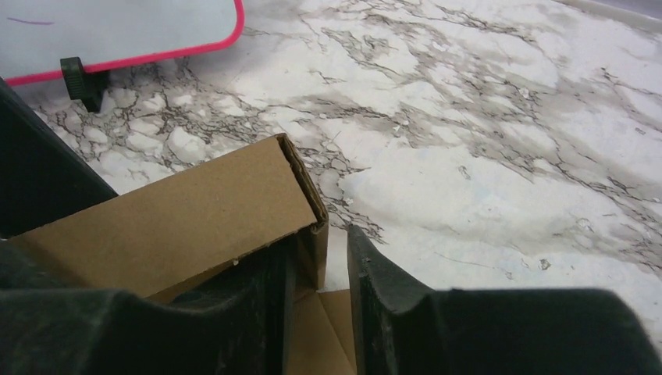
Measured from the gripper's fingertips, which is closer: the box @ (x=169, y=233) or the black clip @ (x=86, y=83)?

The box

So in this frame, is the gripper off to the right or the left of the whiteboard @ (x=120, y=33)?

Right

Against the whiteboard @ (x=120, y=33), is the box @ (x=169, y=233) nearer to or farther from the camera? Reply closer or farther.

Closer

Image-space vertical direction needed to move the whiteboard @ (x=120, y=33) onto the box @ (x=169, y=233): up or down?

Down

